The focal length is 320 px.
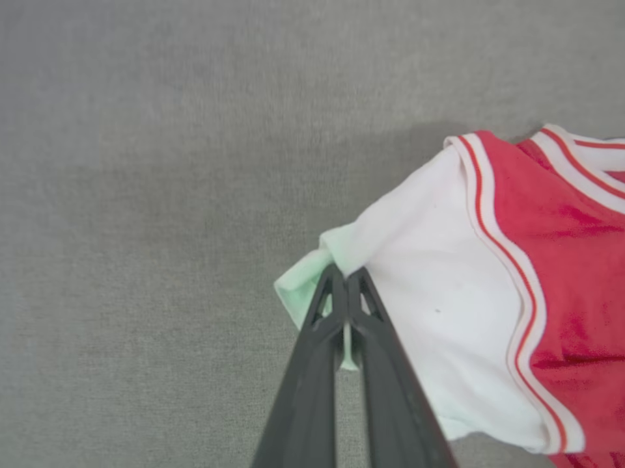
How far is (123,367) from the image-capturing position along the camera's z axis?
204 mm

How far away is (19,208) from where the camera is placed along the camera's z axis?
207mm

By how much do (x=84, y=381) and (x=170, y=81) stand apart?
0.624 feet

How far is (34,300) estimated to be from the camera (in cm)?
20.8

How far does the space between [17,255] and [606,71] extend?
38.9cm

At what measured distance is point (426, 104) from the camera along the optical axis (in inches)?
7.12

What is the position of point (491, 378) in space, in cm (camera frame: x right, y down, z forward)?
(9.7, 8.0, 16.5)

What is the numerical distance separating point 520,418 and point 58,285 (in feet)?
0.921

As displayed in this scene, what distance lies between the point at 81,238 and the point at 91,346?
0.216ft

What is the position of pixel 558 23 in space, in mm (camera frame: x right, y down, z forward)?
(157, -136, 179)

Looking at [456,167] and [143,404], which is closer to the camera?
[456,167]

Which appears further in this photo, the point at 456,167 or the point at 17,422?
the point at 17,422

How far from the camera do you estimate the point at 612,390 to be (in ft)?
0.537

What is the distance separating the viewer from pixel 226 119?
19.1 cm

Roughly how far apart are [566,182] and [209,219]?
20.4cm

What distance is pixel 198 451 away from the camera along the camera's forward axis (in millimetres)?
204

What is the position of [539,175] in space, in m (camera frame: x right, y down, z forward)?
(0.122, -0.032, 0.157)

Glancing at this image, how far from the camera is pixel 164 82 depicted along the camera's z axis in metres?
0.195

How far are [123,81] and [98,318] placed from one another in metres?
0.143

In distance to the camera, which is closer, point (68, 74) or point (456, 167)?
point (456, 167)

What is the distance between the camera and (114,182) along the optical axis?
198 millimetres
